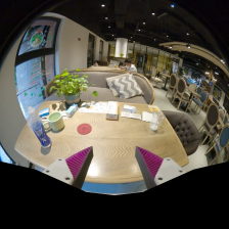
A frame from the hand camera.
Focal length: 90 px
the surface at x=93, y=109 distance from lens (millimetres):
668
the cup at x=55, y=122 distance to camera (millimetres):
417
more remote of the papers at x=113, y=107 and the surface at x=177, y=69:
surface at x=177, y=69
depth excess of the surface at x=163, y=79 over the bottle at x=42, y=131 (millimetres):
4091
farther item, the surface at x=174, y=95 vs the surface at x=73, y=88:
surface at x=174, y=95
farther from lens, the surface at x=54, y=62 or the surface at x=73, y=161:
surface at x=54, y=62
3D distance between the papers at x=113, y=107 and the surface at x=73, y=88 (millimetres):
320
